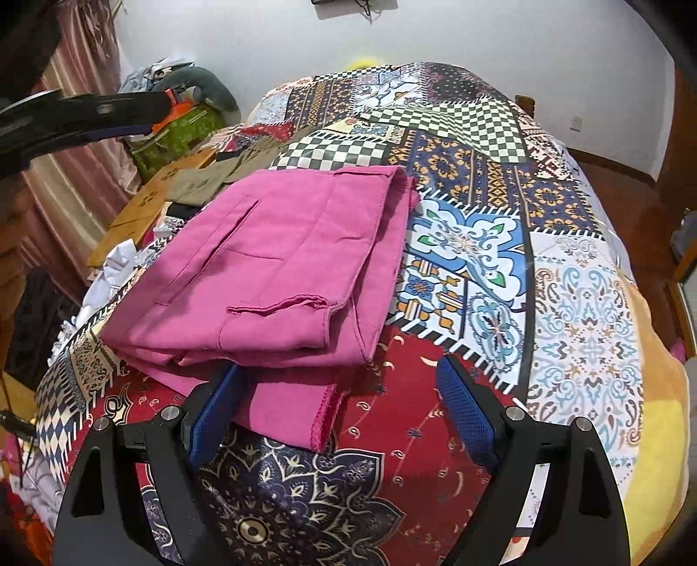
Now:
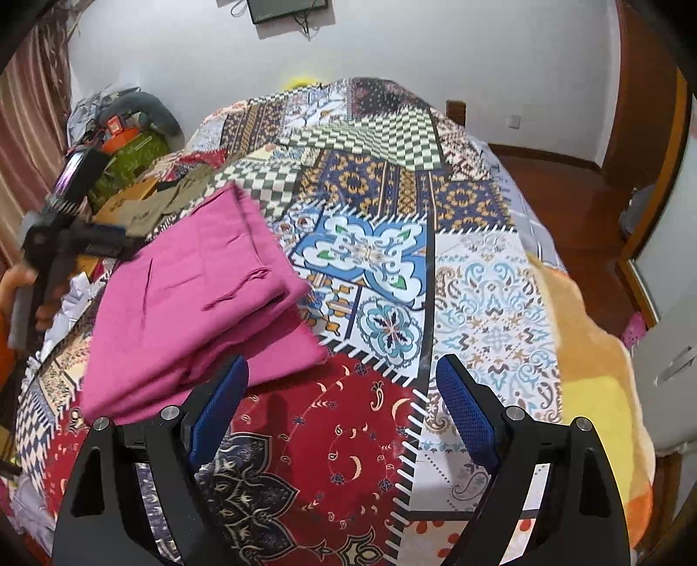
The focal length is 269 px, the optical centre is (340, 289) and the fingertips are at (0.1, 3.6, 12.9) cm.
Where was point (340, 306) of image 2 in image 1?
[450, 300]
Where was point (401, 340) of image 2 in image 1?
[504, 342]
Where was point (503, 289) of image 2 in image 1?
[597, 298]
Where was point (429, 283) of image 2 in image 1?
[529, 283]
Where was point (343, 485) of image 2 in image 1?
[446, 502]
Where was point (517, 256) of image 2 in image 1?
[607, 265]
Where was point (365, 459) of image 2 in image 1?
[466, 473]
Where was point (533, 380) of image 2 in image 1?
[622, 396]
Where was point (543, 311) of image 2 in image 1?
[631, 327]
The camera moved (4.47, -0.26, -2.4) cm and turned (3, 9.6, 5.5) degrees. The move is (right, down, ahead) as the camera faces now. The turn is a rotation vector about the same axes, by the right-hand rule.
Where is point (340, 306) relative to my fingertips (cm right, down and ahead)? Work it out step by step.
In image 1: (450, 300)
Lens distortion: too large to triangulate
Depth ≈ 20.1 cm
Right of the camera = (x - centre x) * depth / focal length = (340 - 340) * 20.1 / 269 = 0.0 cm
Down from the camera = (y - centre y) * depth / focal length = (306 - 289) * 20.1 / 269 = 1.3 cm
From the fingertips = (right, down, depth) - fingertips = (0.0, 1.3, 20.1) - (0.1, 3.6, 12.9) = (-0.1, -2.3, 7.2) cm
Between the fingers? no
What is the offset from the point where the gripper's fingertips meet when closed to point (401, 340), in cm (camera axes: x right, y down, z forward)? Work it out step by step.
In image 1: (504, 342)
Lens distortion: too large to triangulate
Depth ≈ 20.6 cm
Right of the camera ≈ 4.8 cm
Down from the camera ≈ 4.0 cm
From the fingertips = (right, down, depth) - fingertips = (4.8, 4.0, 20.6) - (0.1, 3.6, 12.9) = (4.7, 0.4, 7.7) cm
Between the fingers? no
